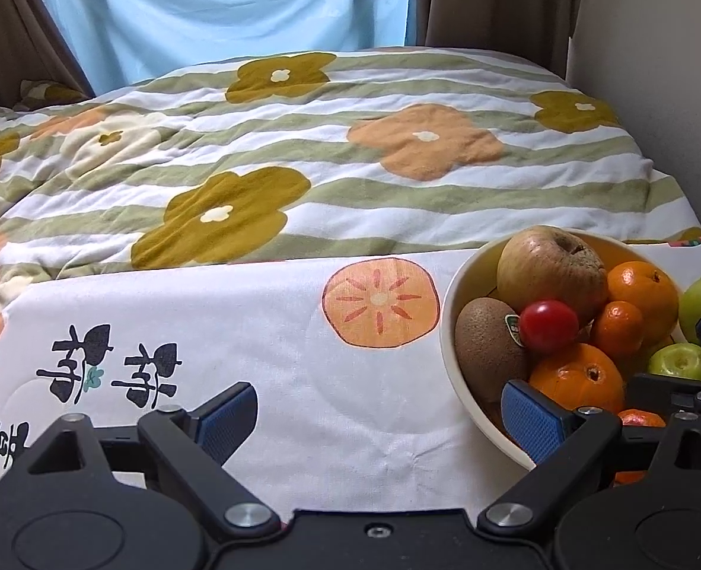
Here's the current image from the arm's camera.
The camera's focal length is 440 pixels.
Operator: distance point (x=133, y=212) and point (x=76, y=71)
I need it in centimeters. A rough figure will do. Digits only.
Robot: 103
Operator: Compare the depth of point (x=48, y=406) and point (x=175, y=5); which is closer to the camera?
Robot: point (x=48, y=406)
Operator: Compare the depth of point (x=76, y=71) and point (x=133, y=212). Which is farther?
Robot: point (x=76, y=71)
Operator: Determine whether point (x=226, y=139) is positioned farther from the camera than point (x=599, y=502). Yes or no?
Robot: Yes.
